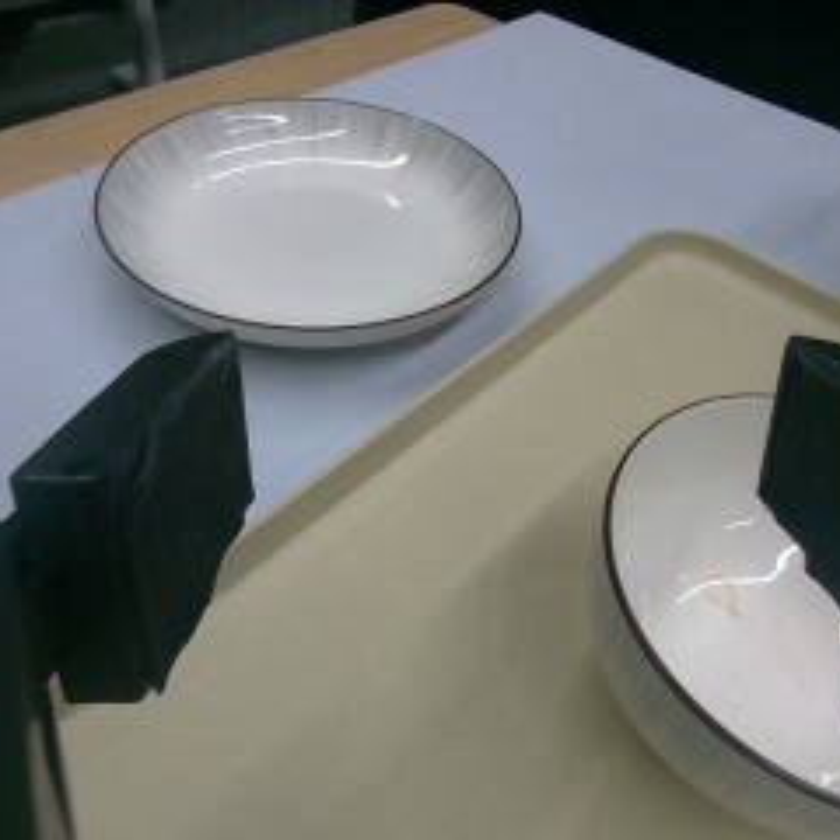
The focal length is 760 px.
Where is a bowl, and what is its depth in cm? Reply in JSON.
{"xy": [309, 218], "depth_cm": 36.5}
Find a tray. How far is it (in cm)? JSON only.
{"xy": [386, 708], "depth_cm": 21.1}
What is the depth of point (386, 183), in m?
0.387
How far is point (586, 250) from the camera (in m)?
0.381
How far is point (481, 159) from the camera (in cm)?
37.0
